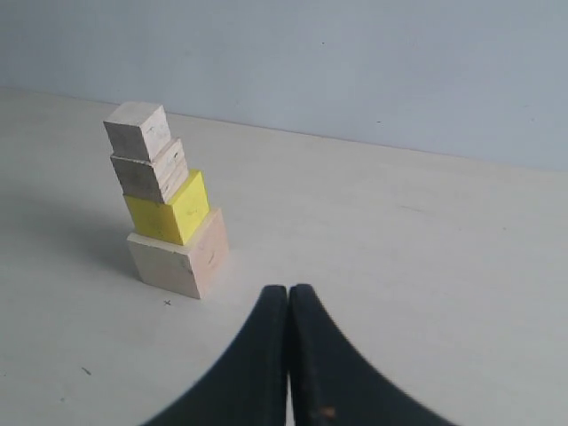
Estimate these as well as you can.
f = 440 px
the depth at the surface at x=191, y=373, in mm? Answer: Roughly 453 millimetres from the viewpoint.
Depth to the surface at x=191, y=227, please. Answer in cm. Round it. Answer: Estimated at 48 centimetres.
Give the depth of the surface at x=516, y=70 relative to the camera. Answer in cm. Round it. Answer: Depth: 57 centimetres.
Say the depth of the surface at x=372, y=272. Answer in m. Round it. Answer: Estimated at 0.53 metres.
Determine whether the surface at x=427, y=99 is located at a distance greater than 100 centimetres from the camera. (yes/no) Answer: no
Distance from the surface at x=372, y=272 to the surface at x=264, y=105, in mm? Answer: Roughly 361 millimetres in a straight line.
